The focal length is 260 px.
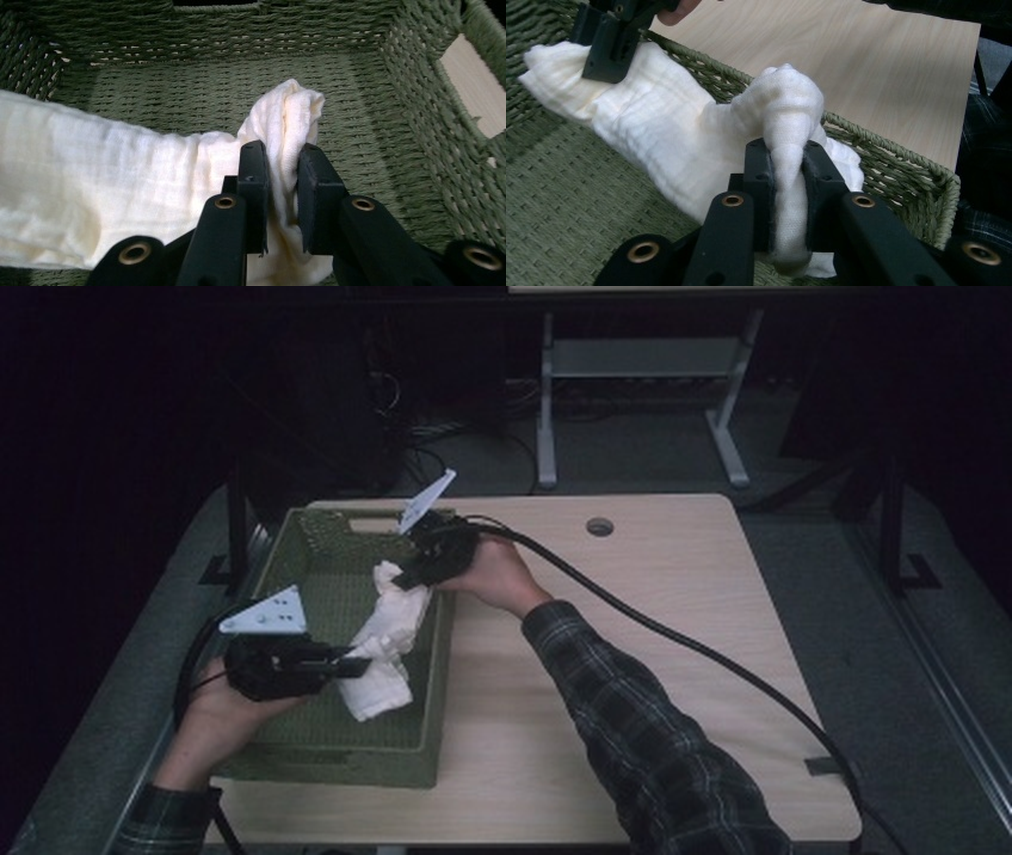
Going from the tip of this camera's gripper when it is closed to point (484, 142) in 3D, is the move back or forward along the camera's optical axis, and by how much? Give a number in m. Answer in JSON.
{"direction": "forward", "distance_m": 0.066}

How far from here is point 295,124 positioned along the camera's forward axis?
0.10m

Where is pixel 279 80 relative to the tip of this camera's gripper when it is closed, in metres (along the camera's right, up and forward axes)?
(0.022, 0.077, 0.180)

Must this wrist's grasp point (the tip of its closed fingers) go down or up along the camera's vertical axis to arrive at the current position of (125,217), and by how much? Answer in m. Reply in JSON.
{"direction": "down", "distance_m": 0.019}

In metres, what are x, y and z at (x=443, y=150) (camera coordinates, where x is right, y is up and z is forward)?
(0.159, -0.007, 0.215)

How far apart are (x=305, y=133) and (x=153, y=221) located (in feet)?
0.21

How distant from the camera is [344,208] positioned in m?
0.07

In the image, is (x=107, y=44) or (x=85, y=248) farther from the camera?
(x=107, y=44)

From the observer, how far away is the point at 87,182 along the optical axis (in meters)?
0.09

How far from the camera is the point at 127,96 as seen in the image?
28.0 cm

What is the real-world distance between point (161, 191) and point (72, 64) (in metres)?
0.29

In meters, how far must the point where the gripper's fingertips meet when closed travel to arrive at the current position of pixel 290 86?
0.03

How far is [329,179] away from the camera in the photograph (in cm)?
7.3

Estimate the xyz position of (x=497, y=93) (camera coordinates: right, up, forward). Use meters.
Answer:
(0.267, 0.054, 0.281)

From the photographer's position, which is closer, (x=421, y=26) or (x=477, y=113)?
(x=421, y=26)

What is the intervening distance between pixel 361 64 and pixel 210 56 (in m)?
0.18

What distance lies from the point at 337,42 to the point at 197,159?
26.4 cm

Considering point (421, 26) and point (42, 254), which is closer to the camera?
point (42, 254)

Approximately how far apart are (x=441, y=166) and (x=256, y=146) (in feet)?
0.66

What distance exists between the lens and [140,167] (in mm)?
94

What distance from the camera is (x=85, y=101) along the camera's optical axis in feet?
0.90

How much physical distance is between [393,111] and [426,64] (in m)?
0.06

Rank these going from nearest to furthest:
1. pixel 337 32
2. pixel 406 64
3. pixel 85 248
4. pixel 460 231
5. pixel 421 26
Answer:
pixel 85 248, pixel 460 231, pixel 421 26, pixel 406 64, pixel 337 32

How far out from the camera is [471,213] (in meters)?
0.19

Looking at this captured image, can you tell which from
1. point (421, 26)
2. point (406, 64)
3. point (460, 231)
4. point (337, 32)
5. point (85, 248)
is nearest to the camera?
point (85, 248)

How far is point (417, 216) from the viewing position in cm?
21.5

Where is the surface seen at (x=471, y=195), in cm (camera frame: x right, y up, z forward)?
(16.0, -3.9, 18.8)
